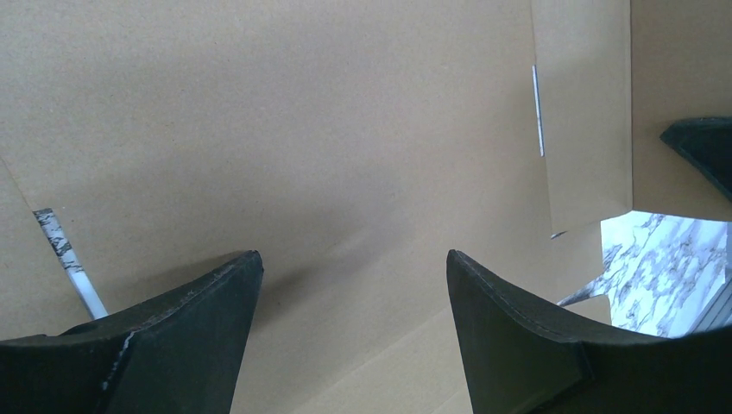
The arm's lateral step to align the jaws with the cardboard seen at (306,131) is 2 centimeters left.
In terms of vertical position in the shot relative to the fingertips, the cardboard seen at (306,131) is further up.
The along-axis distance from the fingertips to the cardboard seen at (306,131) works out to 5 centimeters.
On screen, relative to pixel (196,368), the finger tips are higher.
